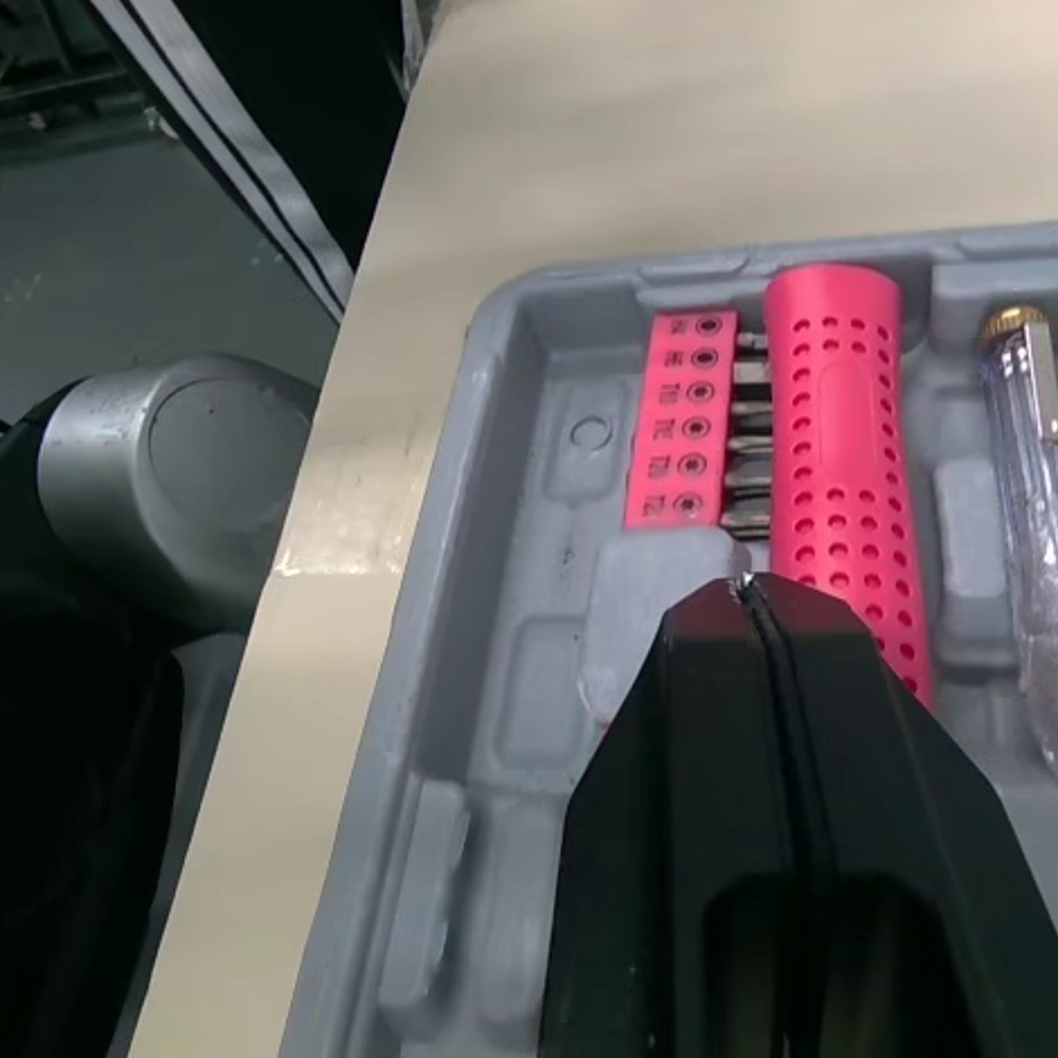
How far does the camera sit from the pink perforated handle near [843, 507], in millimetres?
137
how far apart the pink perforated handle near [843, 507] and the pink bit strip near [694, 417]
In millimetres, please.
35
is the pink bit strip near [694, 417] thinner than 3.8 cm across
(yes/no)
Yes.
